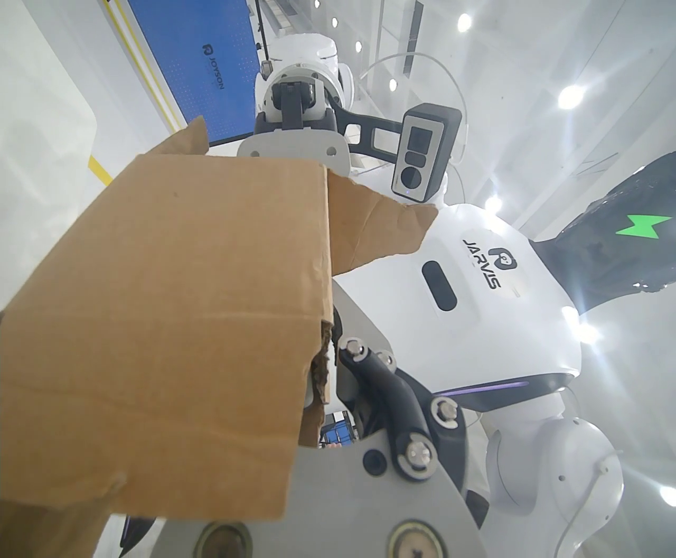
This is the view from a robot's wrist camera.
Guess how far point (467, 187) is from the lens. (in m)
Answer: 4.64 m
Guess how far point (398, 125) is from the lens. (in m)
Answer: 0.20 m
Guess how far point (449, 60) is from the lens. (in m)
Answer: 3.92 m
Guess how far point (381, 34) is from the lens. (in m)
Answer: 4.59 m
